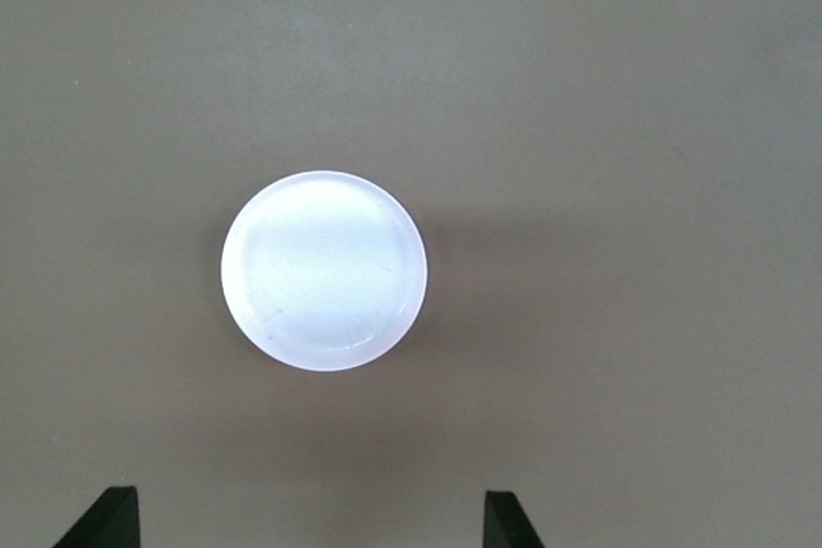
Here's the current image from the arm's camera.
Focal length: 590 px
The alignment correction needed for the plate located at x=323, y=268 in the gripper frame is 15 mm left and 35 mm up.
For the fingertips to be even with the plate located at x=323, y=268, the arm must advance 387 mm.
